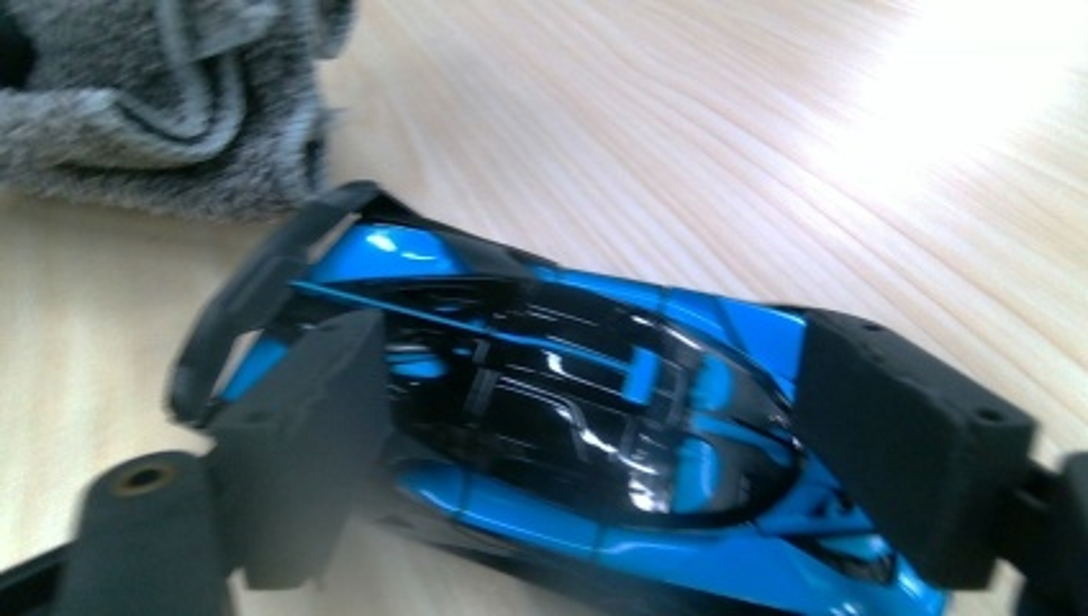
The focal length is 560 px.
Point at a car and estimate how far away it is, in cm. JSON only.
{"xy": [586, 445], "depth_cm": 8.5}
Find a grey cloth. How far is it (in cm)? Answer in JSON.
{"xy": [165, 111], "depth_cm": 13.3}
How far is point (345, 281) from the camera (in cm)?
12.0
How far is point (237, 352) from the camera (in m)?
0.103
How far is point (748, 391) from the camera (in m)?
0.092
